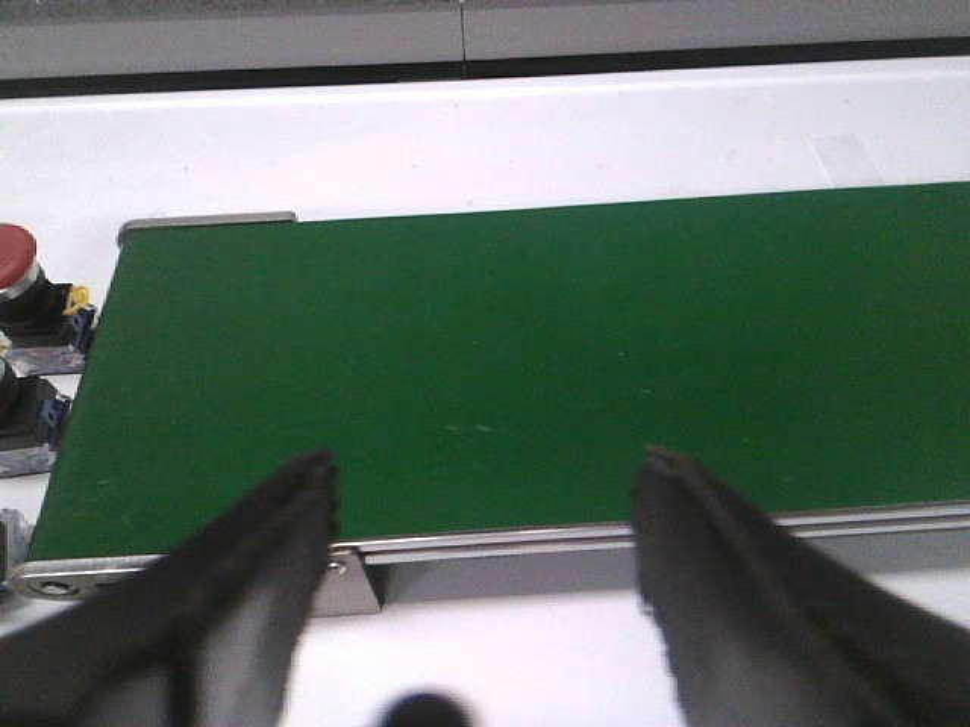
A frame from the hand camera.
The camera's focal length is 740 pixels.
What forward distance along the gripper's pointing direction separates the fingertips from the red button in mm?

222 millimeters.

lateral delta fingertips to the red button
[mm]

198 millimeters left.

